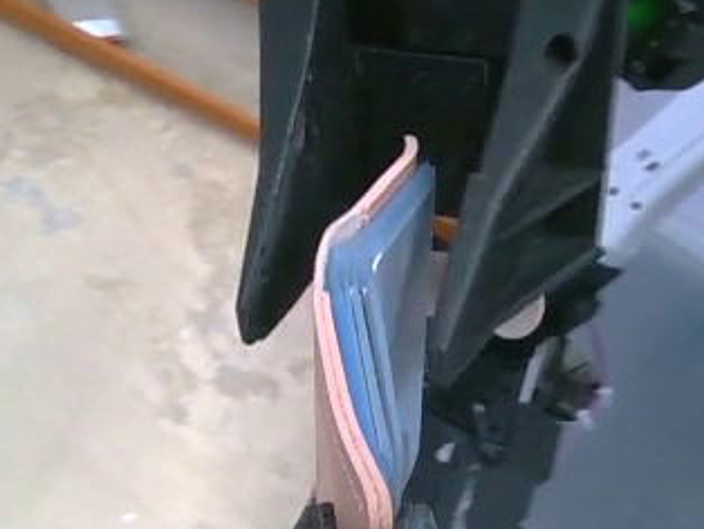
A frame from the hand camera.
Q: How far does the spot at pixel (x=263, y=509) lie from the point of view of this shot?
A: 56.2 centimeters
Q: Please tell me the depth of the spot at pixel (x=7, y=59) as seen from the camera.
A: 71.8 centimeters
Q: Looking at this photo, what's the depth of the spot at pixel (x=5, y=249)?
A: 61.3 centimeters
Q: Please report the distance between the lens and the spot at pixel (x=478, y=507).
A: 61.4 centimeters
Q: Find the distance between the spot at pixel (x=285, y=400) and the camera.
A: 62.1 centimeters
